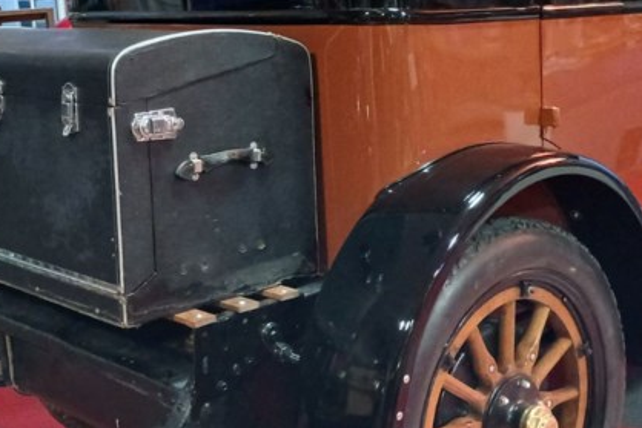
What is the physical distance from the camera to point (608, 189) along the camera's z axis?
83.6 inches

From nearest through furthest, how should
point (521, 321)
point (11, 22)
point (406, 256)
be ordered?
point (406, 256), point (521, 321), point (11, 22)

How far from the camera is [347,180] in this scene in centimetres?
201

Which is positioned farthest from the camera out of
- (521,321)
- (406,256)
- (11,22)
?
(11,22)

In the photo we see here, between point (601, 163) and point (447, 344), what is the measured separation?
70 centimetres

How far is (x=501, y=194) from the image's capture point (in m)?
1.84

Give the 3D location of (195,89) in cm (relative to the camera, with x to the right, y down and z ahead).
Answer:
(-22, -23, 181)

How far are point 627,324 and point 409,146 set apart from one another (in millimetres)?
767

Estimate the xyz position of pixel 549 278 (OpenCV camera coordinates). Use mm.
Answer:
(467, 133, 1996)

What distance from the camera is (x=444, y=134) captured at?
2014 mm

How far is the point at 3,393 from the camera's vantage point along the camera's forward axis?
3.41m

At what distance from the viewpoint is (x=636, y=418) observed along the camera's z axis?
9.18 ft

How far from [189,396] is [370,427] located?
340mm

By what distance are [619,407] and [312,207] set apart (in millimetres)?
830

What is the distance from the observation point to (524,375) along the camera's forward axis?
2023mm

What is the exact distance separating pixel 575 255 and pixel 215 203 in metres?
0.75

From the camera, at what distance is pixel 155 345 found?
2046mm

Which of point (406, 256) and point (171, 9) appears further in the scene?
point (171, 9)

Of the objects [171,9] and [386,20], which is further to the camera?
[171,9]

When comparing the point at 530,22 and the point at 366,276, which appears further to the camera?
the point at 530,22

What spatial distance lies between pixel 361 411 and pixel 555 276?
1.73 ft

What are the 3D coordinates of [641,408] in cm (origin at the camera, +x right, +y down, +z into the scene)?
(94, 58, 286)

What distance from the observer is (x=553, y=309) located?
2037 millimetres
